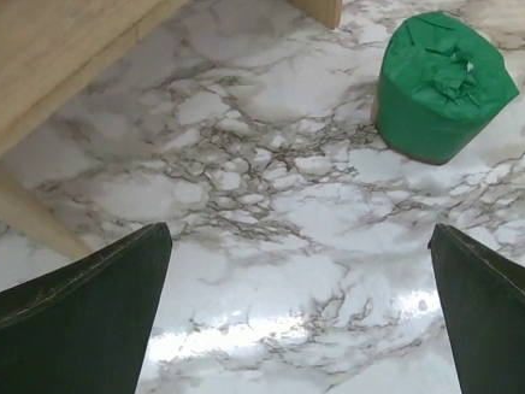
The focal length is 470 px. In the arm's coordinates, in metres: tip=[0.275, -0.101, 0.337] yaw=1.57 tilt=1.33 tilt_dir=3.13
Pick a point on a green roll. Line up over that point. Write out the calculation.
Green roll: at (444, 82)
Where the gripper would land: (298, 350)
Gap right in the image ≈ 0.123 m
Gap up in the image ≈ 0.204 m
Image right, in the arm's axes = (cos(yaw), sin(yaw)) = (cos(1.57), sin(1.57)) = (0.001, 1.000)
Image up, in the arm's axes = (-sin(yaw), cos(yaw)) = (-1.000, 0.001)
Move = gap right × image right + gap up × image up = 0.123 × (0.001, 1.000) + 0.204 × (-1.000, 0.001) = (-0.204, 0.123) m
Target = tip + move = (0.275, -0.101) + (-0.204, 0.123) = (0.071, 0.022) m
Distance to move = √((-0.204)² + 0.123²) = 0.238 m
Lined up already (within 0.02 m)? 0.238 ≥ 0.02, so no
